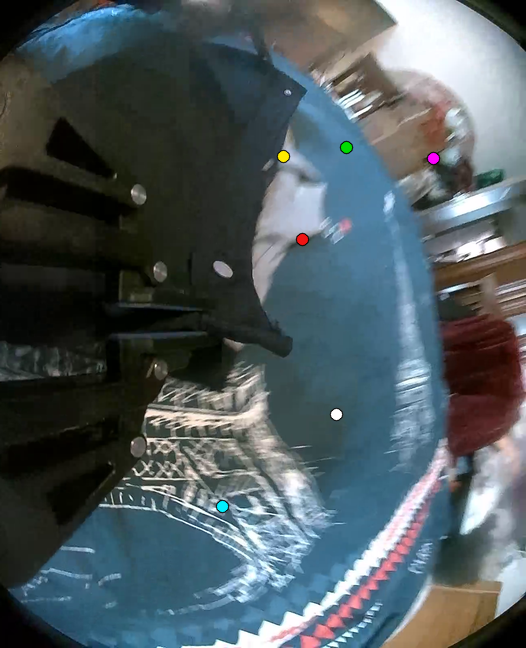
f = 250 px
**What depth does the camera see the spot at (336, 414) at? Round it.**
Depth: 26 cm.

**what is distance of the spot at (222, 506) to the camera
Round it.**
About 14 cm.

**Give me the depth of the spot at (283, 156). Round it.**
Around 30 cm.

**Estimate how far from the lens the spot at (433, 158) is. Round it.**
The spot at (433, 158) sits about 132 cm away.

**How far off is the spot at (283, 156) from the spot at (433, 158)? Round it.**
Close to 195 cm.

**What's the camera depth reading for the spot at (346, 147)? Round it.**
Depth: 55 cm.

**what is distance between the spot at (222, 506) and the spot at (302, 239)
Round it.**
Estimated: 29 cm.

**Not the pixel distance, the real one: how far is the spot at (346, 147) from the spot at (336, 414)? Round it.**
~66 cm

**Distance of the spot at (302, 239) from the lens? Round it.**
The depth is 29 cm.

